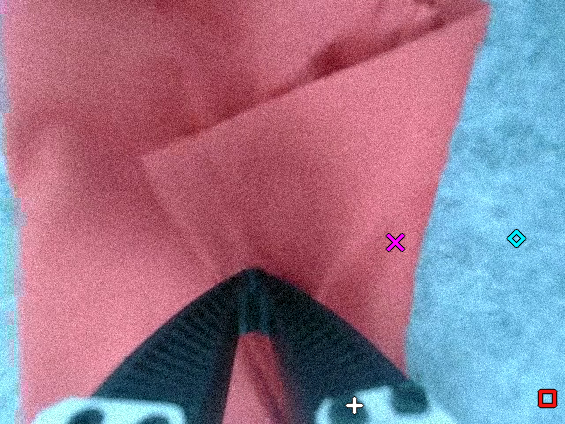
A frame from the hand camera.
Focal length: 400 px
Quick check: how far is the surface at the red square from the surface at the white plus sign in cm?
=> Around 10.8 cm.
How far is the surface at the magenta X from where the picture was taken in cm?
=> Around 12.5 cm.
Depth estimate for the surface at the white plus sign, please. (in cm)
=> Around 7.4 cm.
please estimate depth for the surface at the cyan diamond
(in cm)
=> Around 12.9 cm.
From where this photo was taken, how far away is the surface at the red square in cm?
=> Around 14.0 cm.
